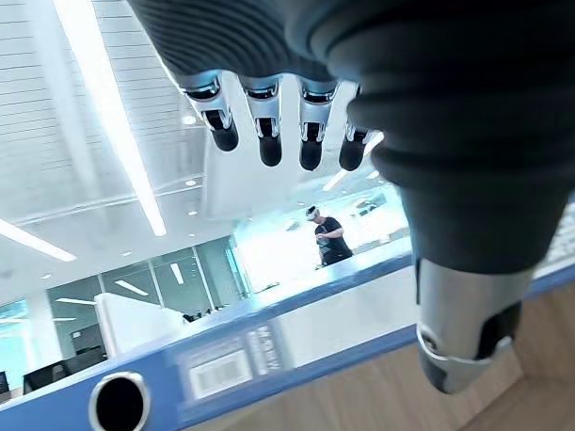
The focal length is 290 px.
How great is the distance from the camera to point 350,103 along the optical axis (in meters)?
0.067

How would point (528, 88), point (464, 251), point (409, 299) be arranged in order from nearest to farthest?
point (528, 88) → point (464, 251) → point (409, 299)

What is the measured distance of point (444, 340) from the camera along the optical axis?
0.087m

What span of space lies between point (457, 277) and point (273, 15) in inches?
3.03

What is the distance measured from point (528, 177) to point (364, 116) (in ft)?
0.104

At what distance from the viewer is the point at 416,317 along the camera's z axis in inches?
5.64

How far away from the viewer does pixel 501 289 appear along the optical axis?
0.233ft

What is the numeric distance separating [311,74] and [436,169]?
5.0 centimetres

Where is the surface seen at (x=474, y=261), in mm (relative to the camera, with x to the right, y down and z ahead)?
(43, 11, 68)

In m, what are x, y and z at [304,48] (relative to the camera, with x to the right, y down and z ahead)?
(0.004, -0.037, 0.068)

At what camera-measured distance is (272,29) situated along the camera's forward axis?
2.85 inches

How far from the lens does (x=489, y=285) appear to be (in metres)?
0.071

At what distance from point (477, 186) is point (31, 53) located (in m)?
2.940

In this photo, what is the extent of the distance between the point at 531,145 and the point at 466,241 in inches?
0.96

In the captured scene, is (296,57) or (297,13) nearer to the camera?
(297,13)

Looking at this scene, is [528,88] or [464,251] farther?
[464,251]

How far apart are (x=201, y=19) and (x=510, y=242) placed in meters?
0.085

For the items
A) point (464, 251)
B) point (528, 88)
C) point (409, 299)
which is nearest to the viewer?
point (528, 88)

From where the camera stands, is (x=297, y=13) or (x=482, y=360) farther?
(x=482, y=360)

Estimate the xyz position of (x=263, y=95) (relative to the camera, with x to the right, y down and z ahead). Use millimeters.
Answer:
(-11, -57, 146)

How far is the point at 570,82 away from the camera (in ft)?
0.157

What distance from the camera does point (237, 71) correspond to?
0.287ft

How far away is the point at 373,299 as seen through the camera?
14.8cm
